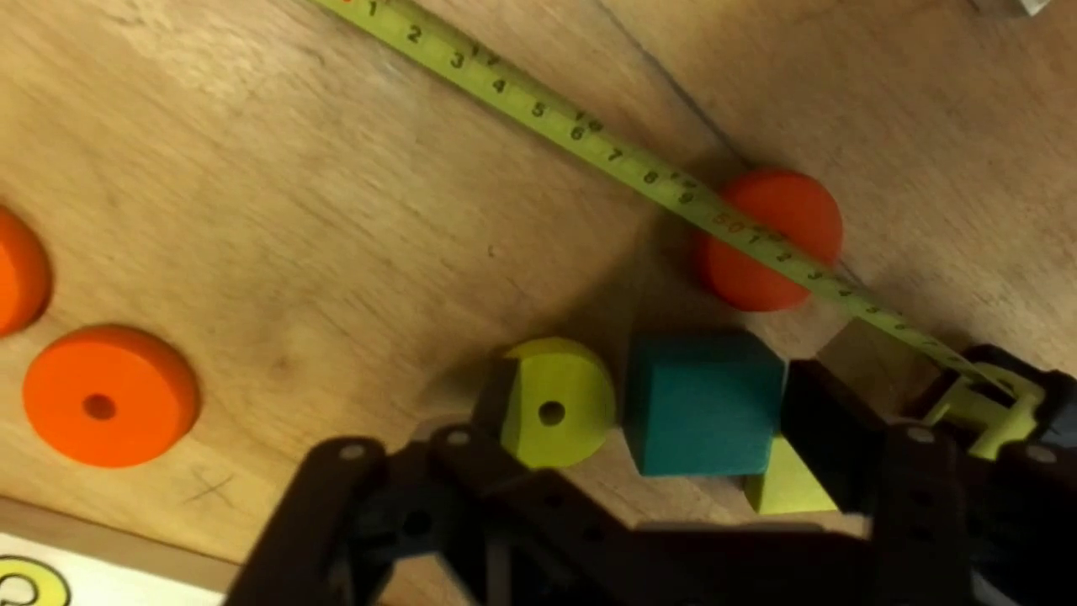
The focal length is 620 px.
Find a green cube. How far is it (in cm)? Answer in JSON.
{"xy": [708, 413], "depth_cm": 15.3}
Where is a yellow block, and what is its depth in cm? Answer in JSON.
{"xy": [790, 485], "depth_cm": 17.7}
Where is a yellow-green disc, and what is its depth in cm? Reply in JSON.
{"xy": [562, 408], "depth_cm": 16.2}
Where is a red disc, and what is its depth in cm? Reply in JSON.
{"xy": [798, 207], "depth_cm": 15.1}
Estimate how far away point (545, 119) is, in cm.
13.5
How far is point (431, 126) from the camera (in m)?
0.145
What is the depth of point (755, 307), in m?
0.158
